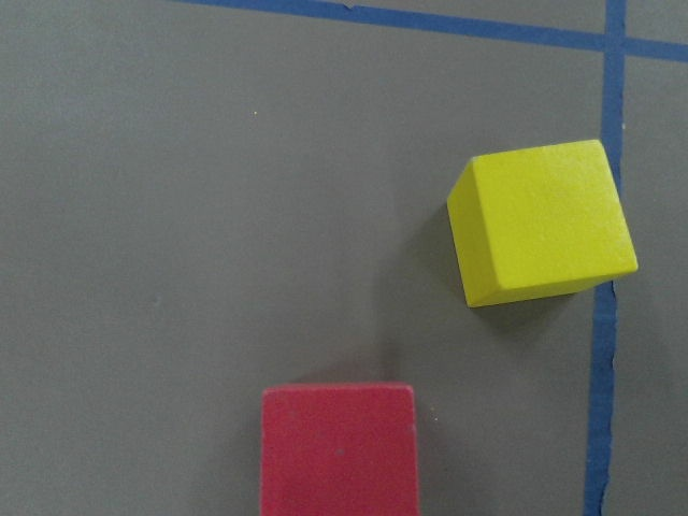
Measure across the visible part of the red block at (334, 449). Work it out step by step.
True span ≈ 5.1 cm
Endpoints: (261, 449), (416, 449)
Apparent span = 416 − 261 = 155 px
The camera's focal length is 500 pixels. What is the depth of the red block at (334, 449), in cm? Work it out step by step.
Distance from the camera = focal length × true span ÷ apparent span = 500 × 5.1 ÷ 155 = 16.5 cm
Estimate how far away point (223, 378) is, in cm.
21.4
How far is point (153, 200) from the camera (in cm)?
23.1
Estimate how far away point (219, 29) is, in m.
0.247
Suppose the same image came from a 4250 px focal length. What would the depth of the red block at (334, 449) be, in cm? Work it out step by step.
Distance from the camera = focal length × true span ÷ apparent span = 4250 × 5.1 ÷ 155 = 139.8 cm
